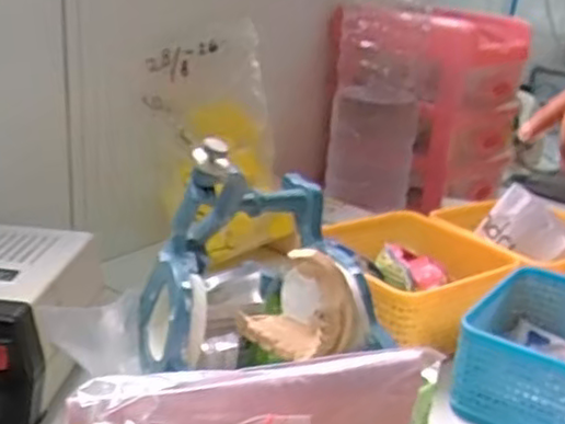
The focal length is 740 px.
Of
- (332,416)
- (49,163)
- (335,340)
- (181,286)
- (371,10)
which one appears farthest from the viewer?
(371,10)

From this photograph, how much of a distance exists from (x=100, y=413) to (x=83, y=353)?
0.124 meters

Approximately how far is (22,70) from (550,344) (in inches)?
17.45

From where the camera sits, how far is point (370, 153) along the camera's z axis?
76.2cm

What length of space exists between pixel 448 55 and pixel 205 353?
0.476m

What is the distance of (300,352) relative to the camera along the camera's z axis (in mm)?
413

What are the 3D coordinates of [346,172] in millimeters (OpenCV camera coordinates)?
(66, -40, 770)

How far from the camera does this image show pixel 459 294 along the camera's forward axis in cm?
52.6

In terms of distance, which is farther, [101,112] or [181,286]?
[101,112]

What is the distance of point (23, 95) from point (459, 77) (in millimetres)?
420

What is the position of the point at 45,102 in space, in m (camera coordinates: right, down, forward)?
(-0.181, -0.083, 0.578)

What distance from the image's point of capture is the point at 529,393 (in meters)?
0.442

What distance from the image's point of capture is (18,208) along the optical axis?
58.3 centimetres

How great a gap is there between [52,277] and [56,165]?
0.593 feet

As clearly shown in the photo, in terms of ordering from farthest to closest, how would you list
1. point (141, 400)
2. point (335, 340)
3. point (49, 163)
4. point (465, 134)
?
1. point (465, 134)
2. point (49, 163)
3. point (335, 340)
4. point (141, 400)

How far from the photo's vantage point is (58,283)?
0.440 m

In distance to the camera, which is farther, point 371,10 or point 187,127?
point 371,10

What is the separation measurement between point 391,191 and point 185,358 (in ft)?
1.510

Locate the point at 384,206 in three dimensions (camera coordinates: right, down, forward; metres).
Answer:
(0.106, -0.005, 0.771)

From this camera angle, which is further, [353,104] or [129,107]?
[353,104]

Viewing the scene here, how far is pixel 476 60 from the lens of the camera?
29.62 inches

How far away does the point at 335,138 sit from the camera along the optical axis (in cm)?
76.6

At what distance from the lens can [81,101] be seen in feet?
1.943
